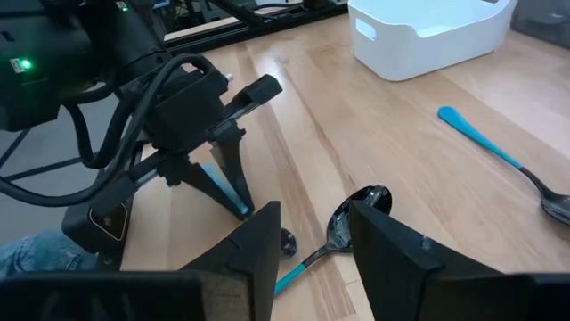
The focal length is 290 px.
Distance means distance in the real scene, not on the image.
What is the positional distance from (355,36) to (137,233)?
0.394m

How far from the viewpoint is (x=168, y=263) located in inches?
10.03

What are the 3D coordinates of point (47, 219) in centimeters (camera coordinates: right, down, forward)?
(-127.1, 31.2, 150.5)

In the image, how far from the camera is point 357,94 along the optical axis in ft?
1.282

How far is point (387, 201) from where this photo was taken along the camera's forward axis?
0.233 m

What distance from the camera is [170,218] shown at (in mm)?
291

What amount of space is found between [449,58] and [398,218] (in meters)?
0.271

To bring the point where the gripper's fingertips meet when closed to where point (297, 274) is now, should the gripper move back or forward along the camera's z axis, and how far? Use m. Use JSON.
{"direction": "forward", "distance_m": 0.112}

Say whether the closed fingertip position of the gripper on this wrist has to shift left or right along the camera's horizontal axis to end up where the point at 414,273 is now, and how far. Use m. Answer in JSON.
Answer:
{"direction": "right", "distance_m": 0.017}

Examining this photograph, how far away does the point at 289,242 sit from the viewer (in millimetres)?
238

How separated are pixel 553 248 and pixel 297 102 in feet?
0.997

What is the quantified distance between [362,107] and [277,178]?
0.153m

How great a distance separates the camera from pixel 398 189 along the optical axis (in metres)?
0.269

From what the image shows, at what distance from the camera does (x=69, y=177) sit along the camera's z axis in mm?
1758

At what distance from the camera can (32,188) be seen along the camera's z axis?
1746 millimetres

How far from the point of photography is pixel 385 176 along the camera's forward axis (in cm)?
28.2

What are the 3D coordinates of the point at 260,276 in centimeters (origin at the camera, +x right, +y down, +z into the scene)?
(-0.6, 2.7, 6.6)

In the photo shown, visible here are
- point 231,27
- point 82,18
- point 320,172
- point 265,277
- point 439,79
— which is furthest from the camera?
point 231,27

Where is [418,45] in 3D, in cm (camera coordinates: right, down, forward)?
(16.5, -14.5, 35.9)

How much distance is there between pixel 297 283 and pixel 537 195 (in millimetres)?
213

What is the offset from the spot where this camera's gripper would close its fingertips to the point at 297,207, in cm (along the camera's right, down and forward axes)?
(-0.1, 2.6, 16.5)

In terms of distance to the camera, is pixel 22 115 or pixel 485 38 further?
pixel 485 38

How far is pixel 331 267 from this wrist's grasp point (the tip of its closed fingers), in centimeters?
13.7

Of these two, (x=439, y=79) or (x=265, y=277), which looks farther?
(x=439, y=79)

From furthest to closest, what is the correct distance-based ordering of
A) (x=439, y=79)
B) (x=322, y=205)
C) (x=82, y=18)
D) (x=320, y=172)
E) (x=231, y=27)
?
(x=231, y=27) → (x=439, y=79) → (x=320, y=172) → (x=322, y=205) → (x=82, y=18)

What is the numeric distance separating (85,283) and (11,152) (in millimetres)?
2884
